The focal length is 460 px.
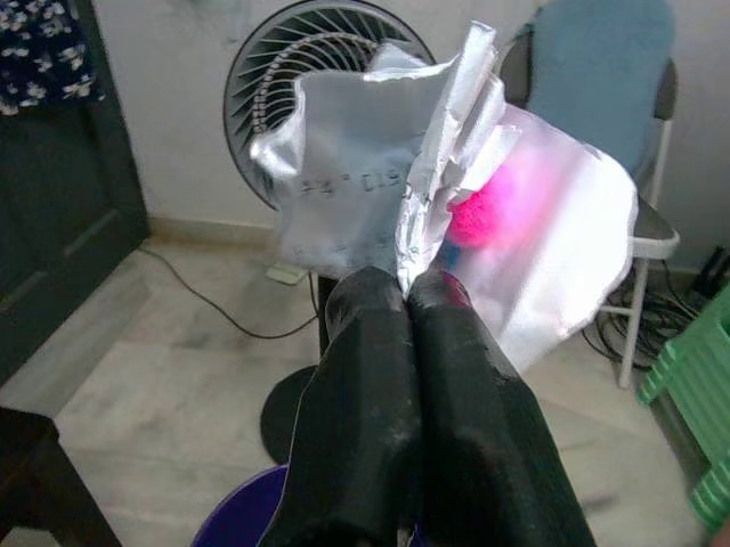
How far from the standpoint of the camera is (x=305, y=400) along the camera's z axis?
0.07 metres

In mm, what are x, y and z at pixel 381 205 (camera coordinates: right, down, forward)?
(4, -16, 119)

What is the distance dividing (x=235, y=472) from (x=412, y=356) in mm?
929

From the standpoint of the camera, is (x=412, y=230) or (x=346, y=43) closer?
(x=412, y=230)

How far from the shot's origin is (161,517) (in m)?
0.81

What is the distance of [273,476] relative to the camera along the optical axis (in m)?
0.57

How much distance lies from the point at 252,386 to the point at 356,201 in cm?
98.0

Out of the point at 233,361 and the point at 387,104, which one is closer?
the point at 387,104

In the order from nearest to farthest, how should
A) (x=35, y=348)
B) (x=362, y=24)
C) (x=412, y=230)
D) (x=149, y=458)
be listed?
(x=412, y=230), (x=362, y=24), (x=149, y=458), (x=35, y=348)

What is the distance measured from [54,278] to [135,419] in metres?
0.42

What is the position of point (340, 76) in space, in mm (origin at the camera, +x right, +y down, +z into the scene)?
(-7, -50, 118)

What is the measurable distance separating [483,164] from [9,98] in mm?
1106

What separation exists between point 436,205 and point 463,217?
0.01 m

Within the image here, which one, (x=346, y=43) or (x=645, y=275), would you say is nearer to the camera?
(x=346, y=43)

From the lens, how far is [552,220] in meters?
0.12

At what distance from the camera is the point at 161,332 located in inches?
44.69

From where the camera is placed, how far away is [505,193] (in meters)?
0.12

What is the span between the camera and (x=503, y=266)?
118 millimetres

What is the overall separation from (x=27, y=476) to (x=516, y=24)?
3.980 ft

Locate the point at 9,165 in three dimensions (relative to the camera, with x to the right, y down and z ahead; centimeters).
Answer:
(-74.3, -21.5, 95.6)

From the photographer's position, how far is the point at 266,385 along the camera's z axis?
1029 mm

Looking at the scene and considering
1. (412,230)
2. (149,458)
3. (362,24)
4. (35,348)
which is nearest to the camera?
(412,230)

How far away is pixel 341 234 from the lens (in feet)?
0.40
